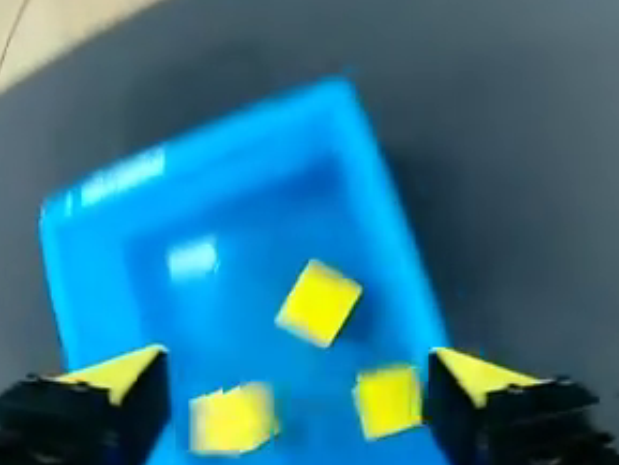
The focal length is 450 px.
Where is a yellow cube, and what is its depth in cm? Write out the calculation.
Location: (320, 303)
Edge pixels: (301, 335), (337, 272)
Span in pixels = sqrt((337 - 301)^2 + (335 - 272)^2) = 73 px
Actual span: about 3.9 cm
Distance = focal length * actual span / span in pixels = 450 * 3.9 / 73 = 24.0 cm
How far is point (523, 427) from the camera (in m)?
0.073
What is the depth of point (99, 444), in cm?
7.4
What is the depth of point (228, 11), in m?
0.303
